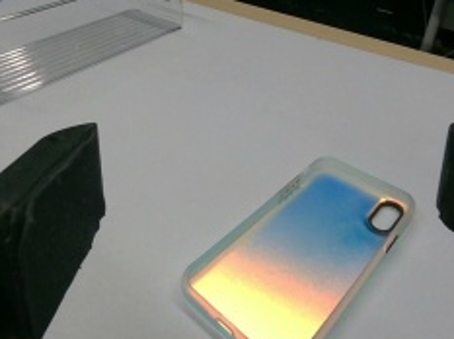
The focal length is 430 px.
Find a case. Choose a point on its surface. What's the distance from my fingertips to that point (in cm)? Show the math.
Where the fingertips would meet: pixel (266, 142), depth ≈ 11.2 cm
Case: pixel (302, 258), depth ≈ 24.4 cm
Ahead = object depth - fingertip depth = 24.4 - 11.2 = 13.2 cm
Right of the fingertips ≈ 3.2 cm
Down from the fingertips ≈ 7.4 cm
Distance = √(ahead² + right² + down²) = √(13.2² + 3.2² + 7.4²) = 15.5 cm
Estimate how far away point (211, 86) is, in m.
0.41
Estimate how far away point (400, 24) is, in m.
1.95
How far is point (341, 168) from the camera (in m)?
0.31
